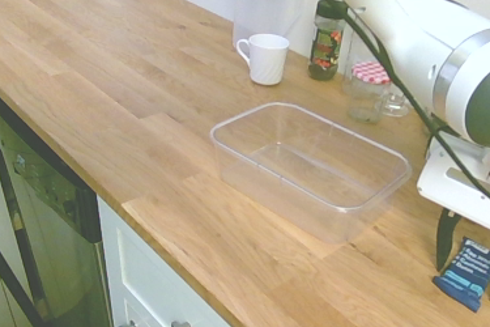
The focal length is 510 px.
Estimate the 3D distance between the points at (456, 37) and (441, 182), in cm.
19.6
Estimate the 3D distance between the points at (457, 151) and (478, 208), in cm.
7.0
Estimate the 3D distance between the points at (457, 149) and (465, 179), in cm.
3.6
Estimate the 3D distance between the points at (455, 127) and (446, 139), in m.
0.141
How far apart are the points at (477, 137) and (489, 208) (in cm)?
16.1
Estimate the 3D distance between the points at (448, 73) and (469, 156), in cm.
15.2
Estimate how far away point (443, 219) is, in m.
0.620
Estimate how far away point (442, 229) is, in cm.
62.7
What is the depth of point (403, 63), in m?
0.489
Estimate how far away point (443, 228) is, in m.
0.625
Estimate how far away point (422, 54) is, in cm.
46.5
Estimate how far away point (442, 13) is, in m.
0.471
